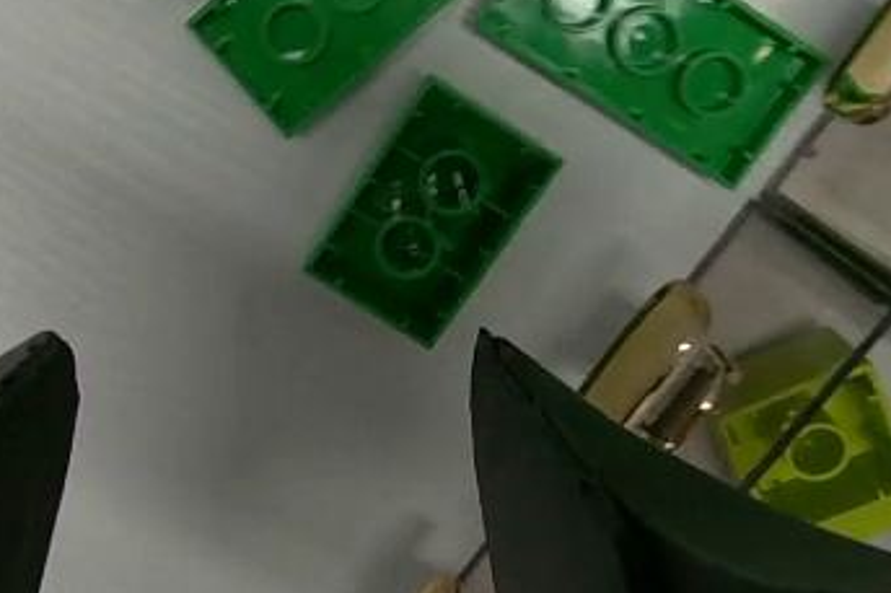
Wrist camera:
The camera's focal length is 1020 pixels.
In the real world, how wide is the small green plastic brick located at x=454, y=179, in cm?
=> about 3.2 centimetres
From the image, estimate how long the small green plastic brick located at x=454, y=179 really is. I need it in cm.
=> about 4.7 centimetres
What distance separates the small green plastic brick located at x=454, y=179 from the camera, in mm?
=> about 206 millimetres
